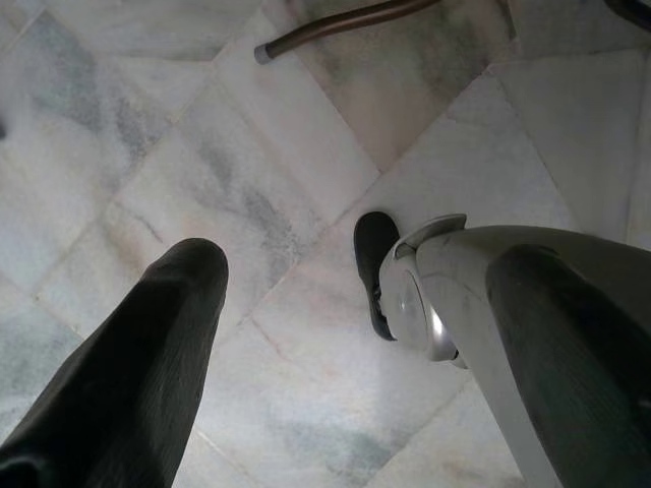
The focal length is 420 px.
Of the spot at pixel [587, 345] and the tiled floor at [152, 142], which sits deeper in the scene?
The tiled floor at [152, 142]
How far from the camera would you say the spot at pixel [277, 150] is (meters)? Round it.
0.61 meters
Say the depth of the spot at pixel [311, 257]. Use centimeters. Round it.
62 centimeters
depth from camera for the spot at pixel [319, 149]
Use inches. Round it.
24 inches
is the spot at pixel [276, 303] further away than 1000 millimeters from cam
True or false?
False
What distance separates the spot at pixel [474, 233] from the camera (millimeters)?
203 millimeters
